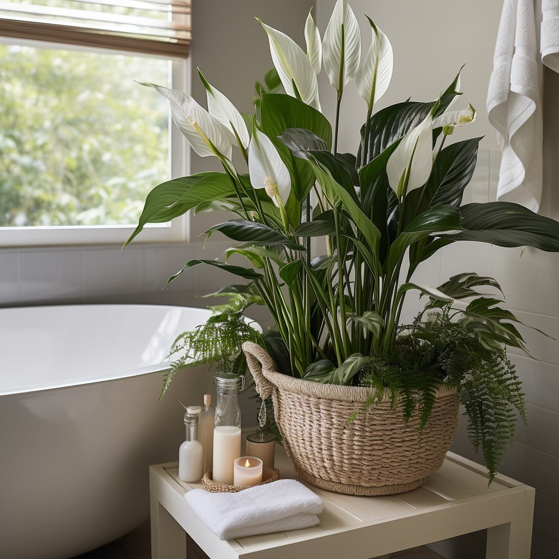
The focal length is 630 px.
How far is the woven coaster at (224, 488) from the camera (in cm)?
139.4
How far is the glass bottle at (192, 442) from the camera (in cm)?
146.1
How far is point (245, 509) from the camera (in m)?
1.22
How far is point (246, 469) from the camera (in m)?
1.38
